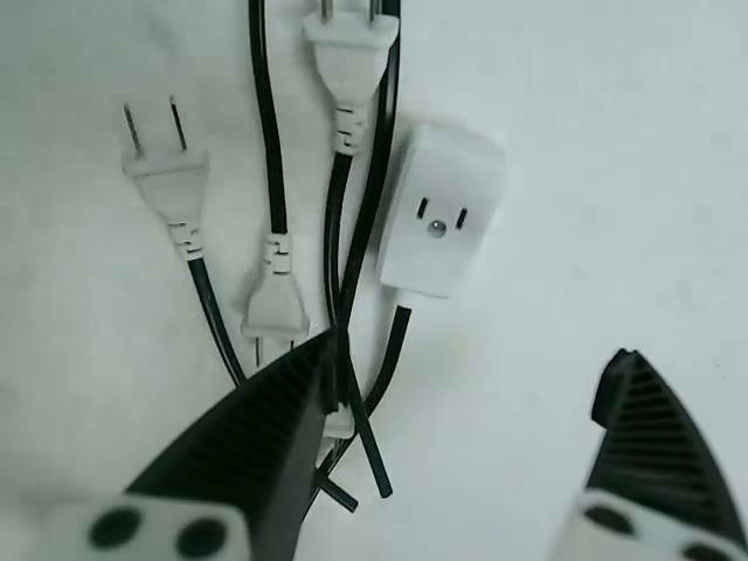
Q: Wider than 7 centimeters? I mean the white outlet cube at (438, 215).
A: nope
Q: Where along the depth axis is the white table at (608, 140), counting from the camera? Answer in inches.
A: 6.5
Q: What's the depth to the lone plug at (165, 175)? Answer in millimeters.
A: 179
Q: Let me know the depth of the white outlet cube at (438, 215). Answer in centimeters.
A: 16.3
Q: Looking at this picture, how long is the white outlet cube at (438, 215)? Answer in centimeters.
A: 5.5
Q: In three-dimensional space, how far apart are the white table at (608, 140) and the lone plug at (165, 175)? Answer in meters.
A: 0.144
